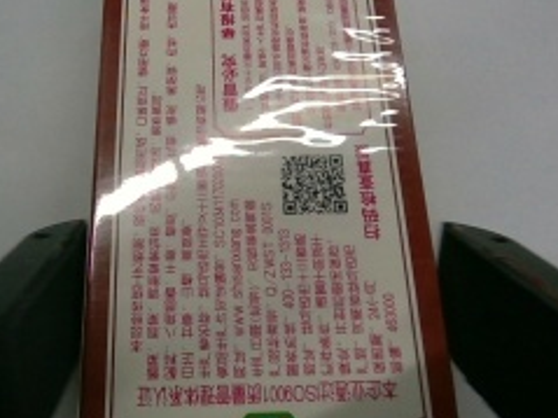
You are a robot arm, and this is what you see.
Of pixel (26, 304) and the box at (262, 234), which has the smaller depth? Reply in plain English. Pixel (26, 304).
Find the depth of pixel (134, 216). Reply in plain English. The camera is 8.5 cm from pixel (134, 216).
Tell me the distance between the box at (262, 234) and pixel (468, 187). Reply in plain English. roughly 5.7 cm
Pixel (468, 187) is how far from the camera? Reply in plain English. Estimated at 12.0 cm.
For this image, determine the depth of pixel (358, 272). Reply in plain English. About 8.6 cm.
